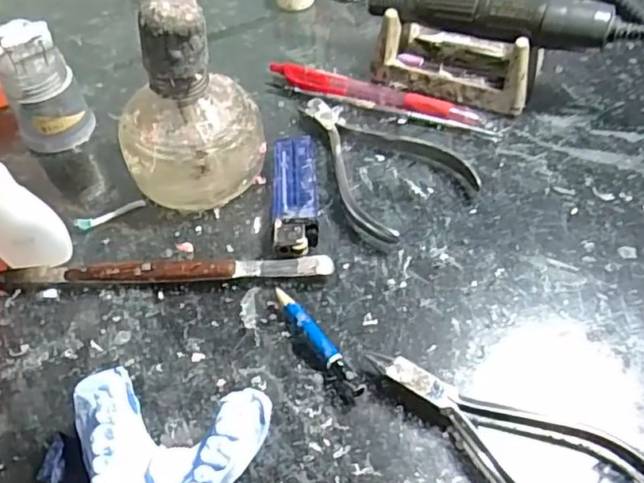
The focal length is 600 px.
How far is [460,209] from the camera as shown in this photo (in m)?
0.328

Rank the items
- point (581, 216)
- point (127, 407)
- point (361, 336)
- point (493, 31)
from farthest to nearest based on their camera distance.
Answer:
point (493, 31)
point (581, 216)
point (361, 336)
point (127, 407)

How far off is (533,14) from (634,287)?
0.537ft

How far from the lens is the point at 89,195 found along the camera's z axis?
40.3 centimetres

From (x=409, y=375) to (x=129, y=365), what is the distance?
0.126 metres

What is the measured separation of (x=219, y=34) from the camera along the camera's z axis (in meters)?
0.439

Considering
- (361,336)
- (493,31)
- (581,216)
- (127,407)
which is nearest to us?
(127,407)

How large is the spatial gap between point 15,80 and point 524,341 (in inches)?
11.91

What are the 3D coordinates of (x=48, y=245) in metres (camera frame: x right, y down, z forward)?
(-0.137, 0.002, 0.297)

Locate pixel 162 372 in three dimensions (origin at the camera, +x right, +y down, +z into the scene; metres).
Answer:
(-0.073, 0.060, 0.269)

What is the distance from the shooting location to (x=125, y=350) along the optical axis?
277 mm

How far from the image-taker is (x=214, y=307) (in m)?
0.291

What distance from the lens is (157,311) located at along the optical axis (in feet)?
0.950

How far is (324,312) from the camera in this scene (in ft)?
0.947

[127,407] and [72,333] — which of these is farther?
[72,333]

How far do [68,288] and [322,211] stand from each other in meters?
0.137

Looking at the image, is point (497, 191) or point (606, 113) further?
point (606, 113)

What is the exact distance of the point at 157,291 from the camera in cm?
29.6

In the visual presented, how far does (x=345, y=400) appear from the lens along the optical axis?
25.8cm

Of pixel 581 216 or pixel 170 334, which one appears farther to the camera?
pixel 581 216

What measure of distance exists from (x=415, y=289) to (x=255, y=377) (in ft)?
0.296

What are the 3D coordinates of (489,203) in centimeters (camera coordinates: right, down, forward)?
(9.2, -2.1, 33.0)

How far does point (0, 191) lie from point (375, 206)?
0.612 ft
